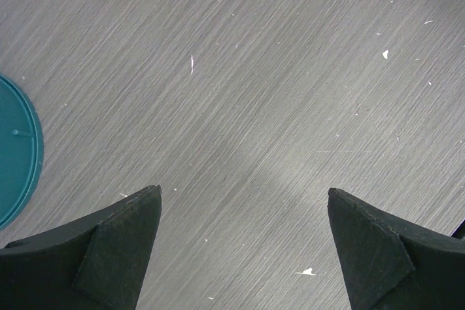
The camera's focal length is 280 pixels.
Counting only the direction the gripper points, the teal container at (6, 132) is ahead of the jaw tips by 16.4cm.
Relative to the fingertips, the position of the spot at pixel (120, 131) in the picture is higher.
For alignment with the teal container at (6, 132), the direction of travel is left.
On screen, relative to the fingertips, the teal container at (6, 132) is higher.
